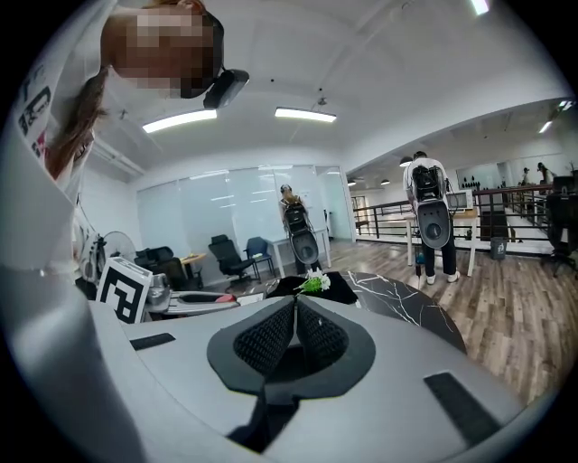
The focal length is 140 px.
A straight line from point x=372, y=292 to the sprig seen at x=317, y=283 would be 0.7 ft long.
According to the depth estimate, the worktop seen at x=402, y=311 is 1.0 ft from the camera.
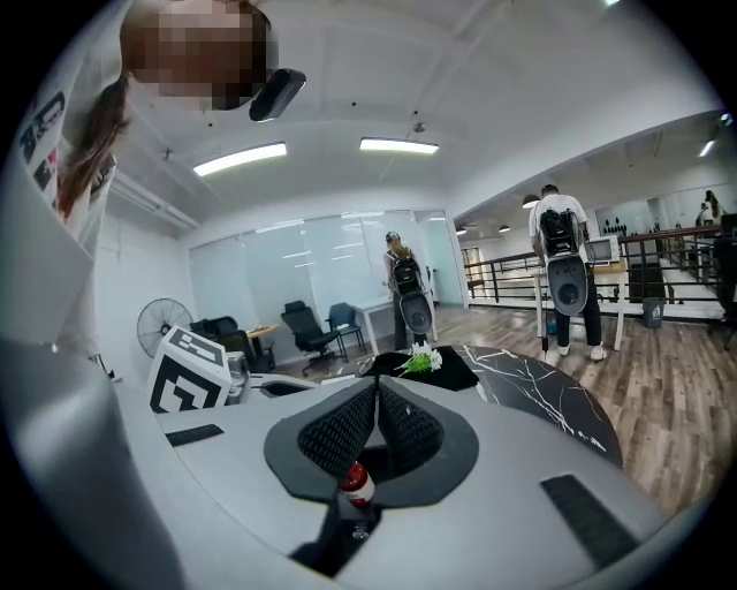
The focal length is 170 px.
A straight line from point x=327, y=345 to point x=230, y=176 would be 11.8 ft long.
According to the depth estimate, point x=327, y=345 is 9.2 ft from the camera.
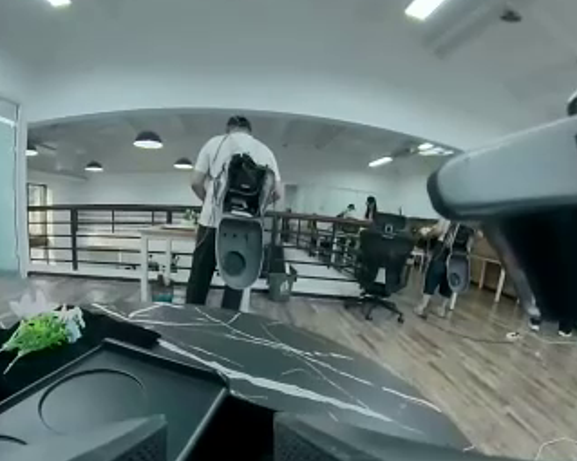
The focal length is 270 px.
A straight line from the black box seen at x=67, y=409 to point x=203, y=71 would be 11.6 ft long.
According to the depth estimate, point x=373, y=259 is 8.8 ft from the camera.
